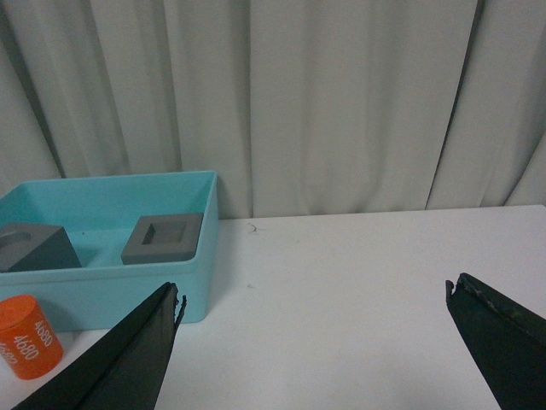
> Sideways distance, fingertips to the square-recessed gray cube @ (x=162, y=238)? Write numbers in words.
Left by one hundred fifty-six millimetres.
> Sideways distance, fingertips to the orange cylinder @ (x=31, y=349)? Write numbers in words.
Left by two hundred fifty-four millimetres.
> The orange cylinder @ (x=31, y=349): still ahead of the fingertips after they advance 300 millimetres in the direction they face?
No.
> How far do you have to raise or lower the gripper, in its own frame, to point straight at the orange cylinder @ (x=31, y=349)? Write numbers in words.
Down by two hundred twenty-four millimetres.
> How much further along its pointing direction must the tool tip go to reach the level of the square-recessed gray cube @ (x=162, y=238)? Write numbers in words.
Two hundred ninety-one millimetres.
